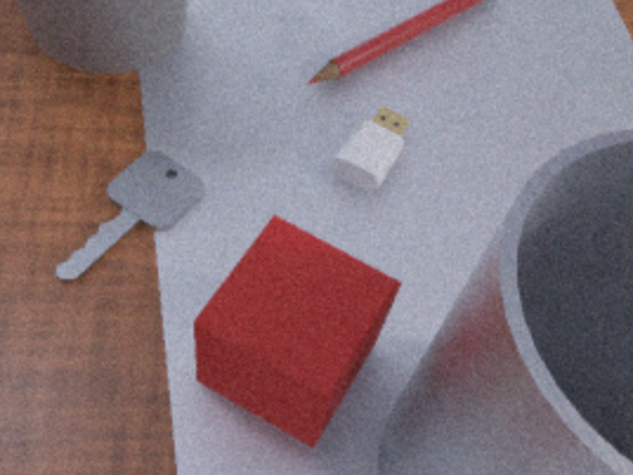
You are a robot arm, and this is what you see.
**Along the viewing direction, how far away is the key at (138, 204)? Give it in centimeters.**
Approx. 24.3 centimeters.

**Which is closer to the camera if you compare the pen at (407, 29) and the block at (291, 329)?**
The block.

**Is the spot at (379, 223) less than 10 centimeters away from where the picture was taken? (yes/no)**
No.

